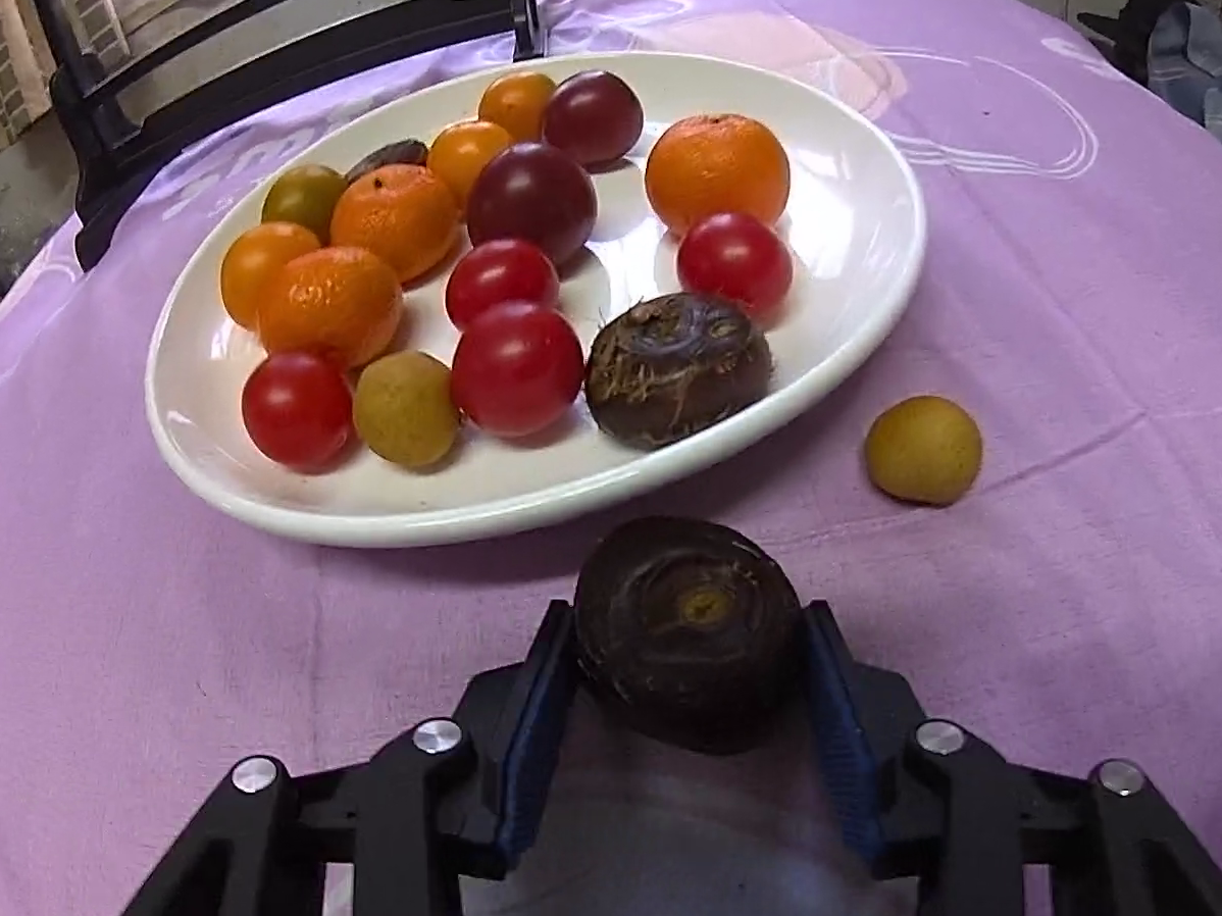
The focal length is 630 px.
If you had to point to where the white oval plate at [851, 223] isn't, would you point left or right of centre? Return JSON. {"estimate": "left"}
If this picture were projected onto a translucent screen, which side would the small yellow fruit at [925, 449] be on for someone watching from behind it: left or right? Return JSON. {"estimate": "left"}
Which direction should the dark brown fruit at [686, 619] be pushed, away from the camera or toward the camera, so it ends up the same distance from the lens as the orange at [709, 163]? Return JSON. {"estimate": "away from the camera"}
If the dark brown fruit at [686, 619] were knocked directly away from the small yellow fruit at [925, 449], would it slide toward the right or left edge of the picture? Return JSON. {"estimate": "left"}
